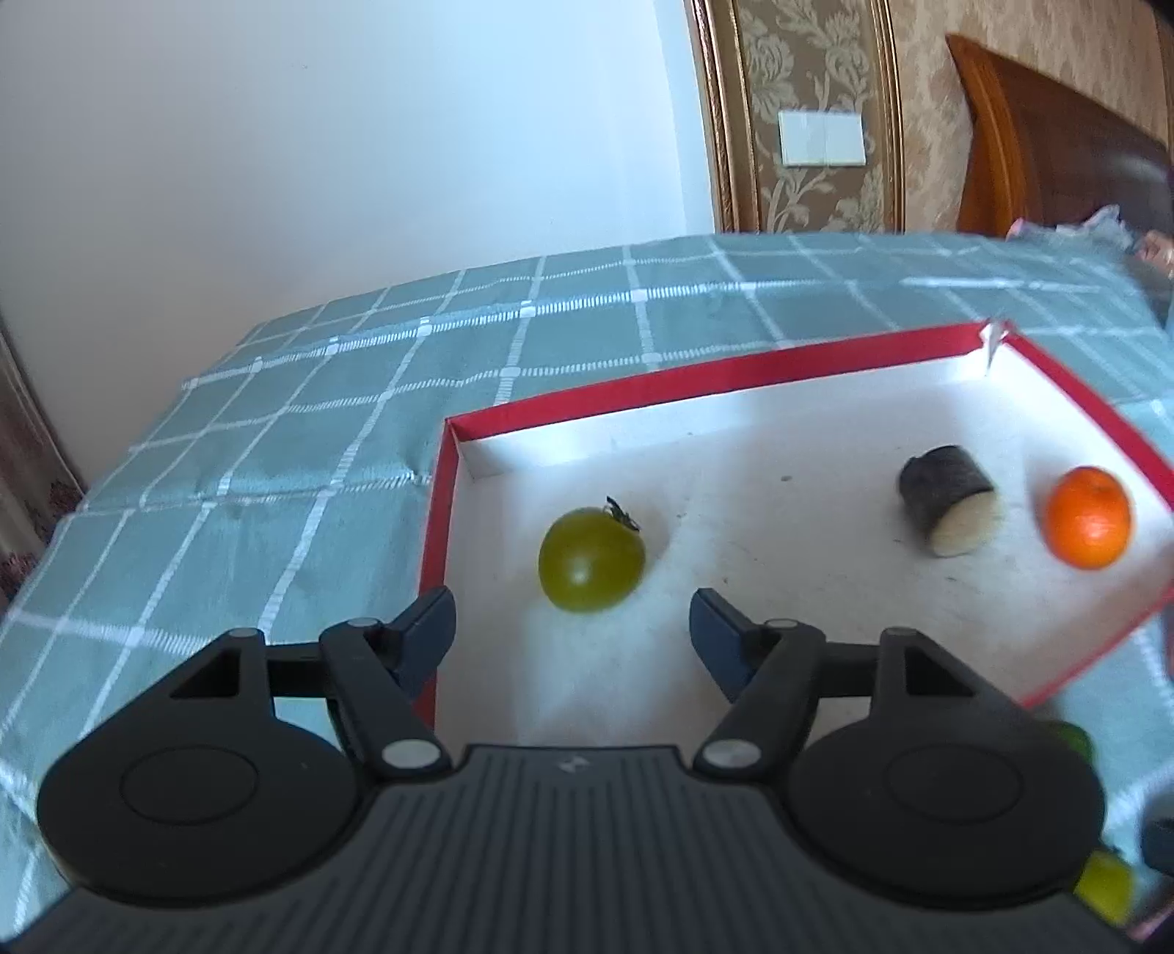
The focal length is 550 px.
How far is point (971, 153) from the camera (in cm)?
75.5
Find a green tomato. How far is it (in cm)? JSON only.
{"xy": [593, 551], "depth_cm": 16.8}
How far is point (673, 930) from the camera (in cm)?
3.4
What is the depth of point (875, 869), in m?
0.037
